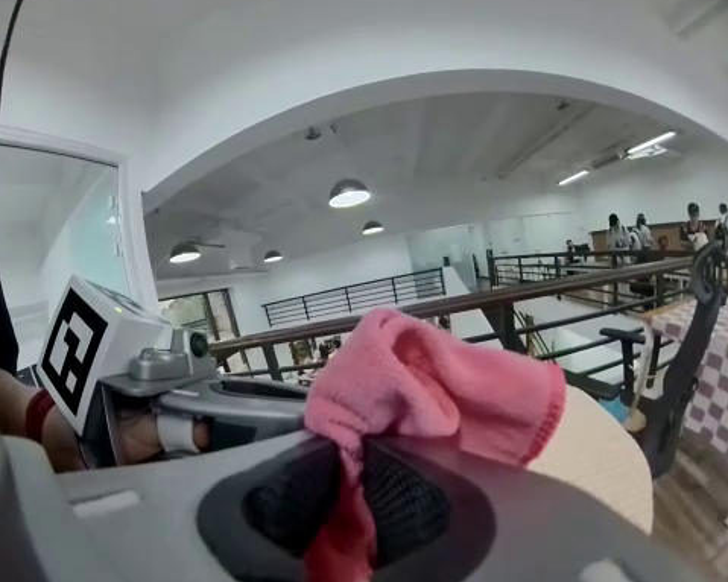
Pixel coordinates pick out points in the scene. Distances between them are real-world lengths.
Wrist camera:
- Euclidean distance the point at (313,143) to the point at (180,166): 3.21 m
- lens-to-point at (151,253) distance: 3.69 m
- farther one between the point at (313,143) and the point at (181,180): the point at (313,143)
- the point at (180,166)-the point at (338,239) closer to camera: the point at (180,166)
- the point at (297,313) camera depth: 7.86 m
